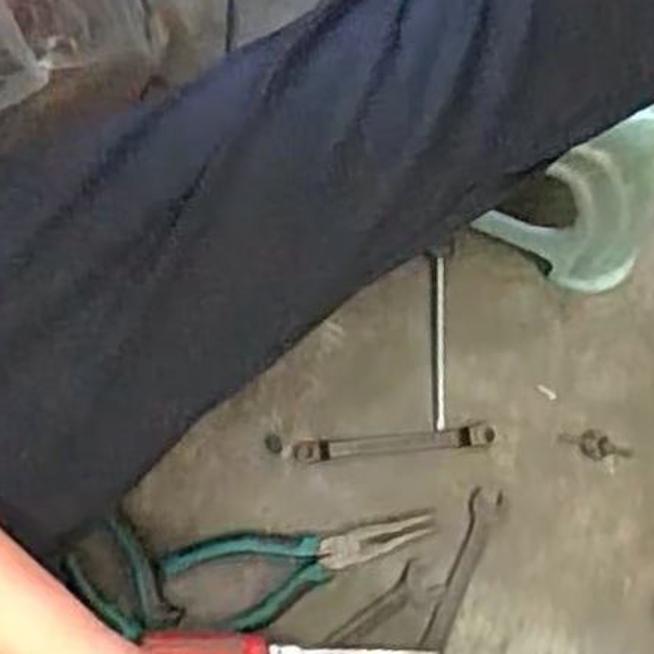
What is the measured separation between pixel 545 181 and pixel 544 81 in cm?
16.8

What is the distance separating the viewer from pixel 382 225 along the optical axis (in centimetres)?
49.0

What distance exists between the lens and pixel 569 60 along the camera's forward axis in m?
0.532

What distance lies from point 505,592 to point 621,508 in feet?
0.340

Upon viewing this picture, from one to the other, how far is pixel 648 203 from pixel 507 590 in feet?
0.949

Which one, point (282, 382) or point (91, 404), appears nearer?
point (91, 404)

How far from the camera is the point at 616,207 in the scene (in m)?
0.687

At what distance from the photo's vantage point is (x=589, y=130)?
0.556 metres

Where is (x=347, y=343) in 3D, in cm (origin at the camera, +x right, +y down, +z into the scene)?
(1.5, 1.1, 81.2)

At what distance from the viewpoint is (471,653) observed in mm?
766

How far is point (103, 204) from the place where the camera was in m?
0.429

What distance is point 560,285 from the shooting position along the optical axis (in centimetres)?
80.7

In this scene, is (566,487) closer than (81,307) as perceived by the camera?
No

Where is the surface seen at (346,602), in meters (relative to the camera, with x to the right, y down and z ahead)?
(0.012, 0.186, 0.751)

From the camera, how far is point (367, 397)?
0.791 m

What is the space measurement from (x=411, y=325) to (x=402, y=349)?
0.097 ft

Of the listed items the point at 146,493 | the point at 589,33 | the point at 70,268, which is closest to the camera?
the point at 70,268

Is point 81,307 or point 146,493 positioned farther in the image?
point 146,493

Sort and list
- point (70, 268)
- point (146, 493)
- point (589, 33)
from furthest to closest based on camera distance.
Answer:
point (146, 493) → point (589, 33) → point (70, 268)

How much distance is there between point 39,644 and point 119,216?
173 mm

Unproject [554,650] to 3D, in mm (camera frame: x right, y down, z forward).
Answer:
(156, 220, 776)

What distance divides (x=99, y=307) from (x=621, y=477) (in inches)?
19.31

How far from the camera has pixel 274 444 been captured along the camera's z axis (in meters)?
0.765
